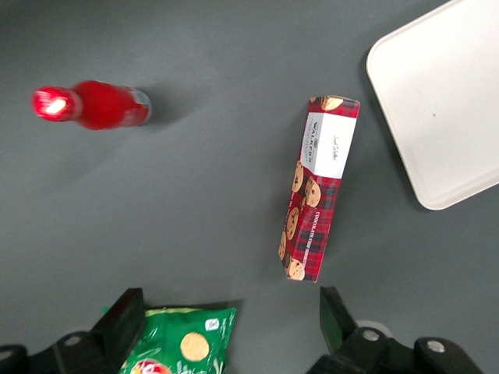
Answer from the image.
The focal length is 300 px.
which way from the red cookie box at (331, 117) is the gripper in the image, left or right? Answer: left
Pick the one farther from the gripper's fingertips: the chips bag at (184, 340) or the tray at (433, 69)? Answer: tray
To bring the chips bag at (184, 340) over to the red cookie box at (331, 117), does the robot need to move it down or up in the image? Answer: up
